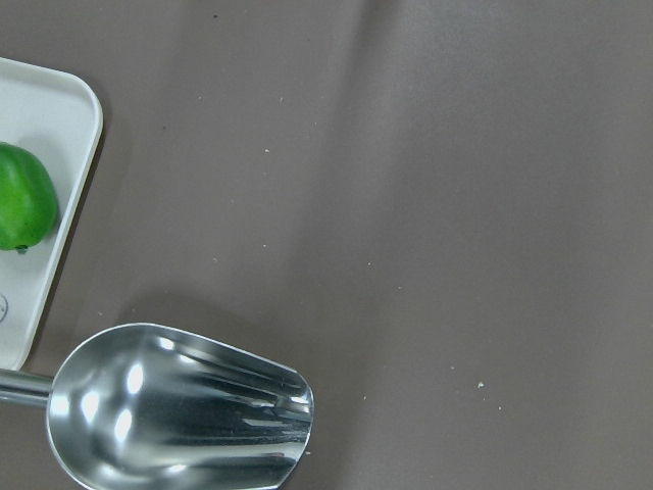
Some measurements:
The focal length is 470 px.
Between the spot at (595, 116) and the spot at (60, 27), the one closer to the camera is the spot at (595, 116).
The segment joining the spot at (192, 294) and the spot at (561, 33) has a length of 11.6 in.
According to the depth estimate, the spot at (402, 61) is 12.3 in from the camera.
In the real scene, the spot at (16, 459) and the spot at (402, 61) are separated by 14.4 in, point to point.
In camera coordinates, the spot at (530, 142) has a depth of 11.8 in.
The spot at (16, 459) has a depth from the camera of 12.2 in.
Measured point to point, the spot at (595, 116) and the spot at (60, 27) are 14.7 in apart.
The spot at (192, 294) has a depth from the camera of 12.2 in.
